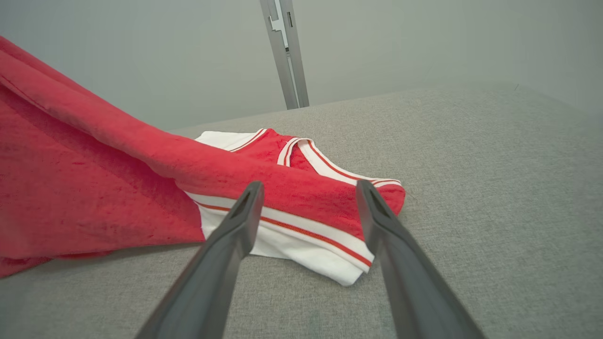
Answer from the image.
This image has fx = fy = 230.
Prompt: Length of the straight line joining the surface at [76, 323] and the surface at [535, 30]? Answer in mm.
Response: 1057 millimetres

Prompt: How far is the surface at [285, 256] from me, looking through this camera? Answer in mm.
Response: 192 millimetres

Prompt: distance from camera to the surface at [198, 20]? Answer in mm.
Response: 603 millimetres

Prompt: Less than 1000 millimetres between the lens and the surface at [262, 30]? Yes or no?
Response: Yes

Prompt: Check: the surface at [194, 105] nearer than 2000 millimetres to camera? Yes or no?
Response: Yes

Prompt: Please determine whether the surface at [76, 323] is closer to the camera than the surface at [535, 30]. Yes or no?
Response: Yes

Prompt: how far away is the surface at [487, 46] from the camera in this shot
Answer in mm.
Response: 626 millimetres

